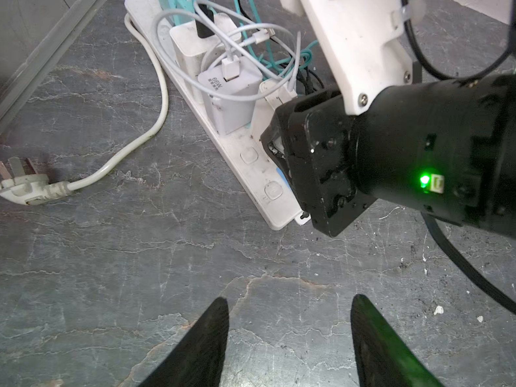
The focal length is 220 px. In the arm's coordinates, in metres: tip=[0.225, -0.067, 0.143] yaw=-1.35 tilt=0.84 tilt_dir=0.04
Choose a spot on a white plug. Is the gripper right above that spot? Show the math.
White plug: pixel (43, 191)
Going straight down, the gripper lands at: (263, 291)
Error right in the image ≈ -0.196 m
Error up in the image ≈ 0.079 m
Image right, in the arm's axes = (cos(yaw), sin(yaw)) = (cos(-1.35), sin(-1.35)) = (0.219, -0.976)
Image up, in the arm's axes = (-sin(yaw), cos(yaw)) = (0.976, 0.219)
Move = error right * image right + error up * image up = -0.196 * (0.219, -0.976) + 0.079 * (0.976, 0.219) = (0.034, 0.209) m
New position = tip + move = (0.225, -0.067) + (0.034, 0.209) = (0.259, 0.142) m
Length of the move = sqrt(0.034^2 + 0.209^2) = 0.212 m
Lined up (within 0.02 m)? 0.212 >= 0.02, so no
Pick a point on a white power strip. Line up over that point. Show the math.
White power strip: pixel (239, 148)
Going straight down, the gripper lands at: (263, 291)
Error right in the image ≈ -0.031 m
Error up in the image ≈ 0.126 m
Image right, in the arm's axes = (cos(yaw), sin(yaw)) = (cos(-1.35), sin(-1.35)) = (0.219, -0.976)
Image up, in the arm's axes = (-sin(yaw), cos(yaw)) = (0.976, 0.219)
Move = error right * image right + error up * image up = -0.031 * (0.219, -0.976) + 0.126 * (0.976, 0.219) = (0.116, 0.058) m
New position = tip + move = (0.225, -0.067) + (0.116, 0.058) = (0.341, -0.009) m
Length of the move = sqrt(0.116^2 + 0.058^2) = 0.130 m
Lined up already (within 0.02 m)? 0.130 >= 0.02, so no
